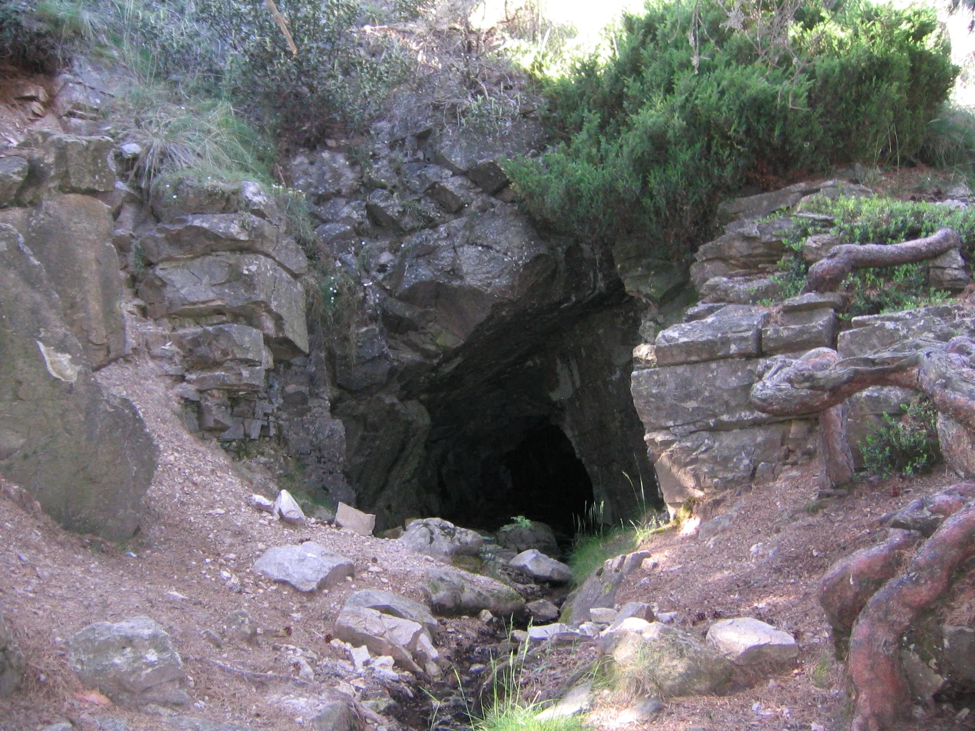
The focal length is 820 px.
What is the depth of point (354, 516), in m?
7.477
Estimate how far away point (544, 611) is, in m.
6.527
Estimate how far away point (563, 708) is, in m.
3.633
